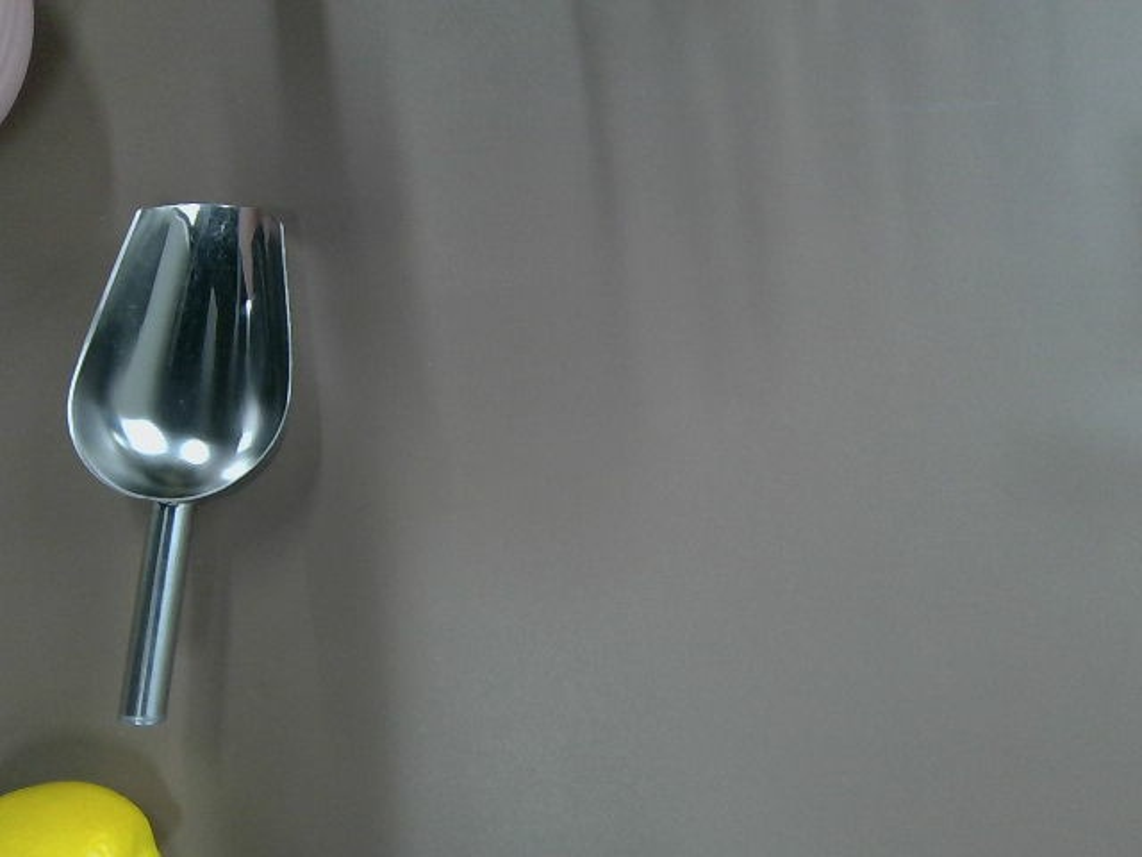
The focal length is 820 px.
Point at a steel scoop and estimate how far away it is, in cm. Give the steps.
Position in the image: (181, 382)
Edges: (68, 424), (237, 480)
Size in the image = √((237 − 68)² + (480 − 424)²) = 178 px
Real size ≈ 7.6 cm
Depth = focal length × real size / size in the image = 820 × 7.6 / 178 = 35.0 cm
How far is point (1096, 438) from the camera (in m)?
0.416
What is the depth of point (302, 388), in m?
0.409
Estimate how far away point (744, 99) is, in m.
0.414
